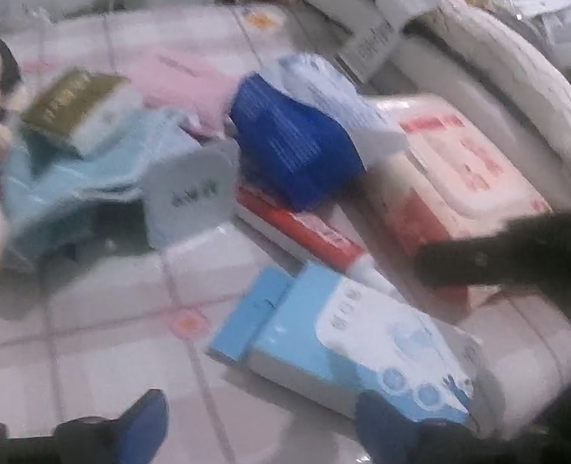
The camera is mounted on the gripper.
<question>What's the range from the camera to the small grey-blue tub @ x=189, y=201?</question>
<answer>27.6 centimetres, roughly.</answer>
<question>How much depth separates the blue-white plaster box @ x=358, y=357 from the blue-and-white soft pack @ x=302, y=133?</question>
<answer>Around 6.9 centimetres deeper.</answer>
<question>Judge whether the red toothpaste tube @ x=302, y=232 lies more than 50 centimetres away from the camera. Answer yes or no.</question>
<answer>No</answer>
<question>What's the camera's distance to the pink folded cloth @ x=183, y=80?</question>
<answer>Looks like 34.3 centimetres.</answer>
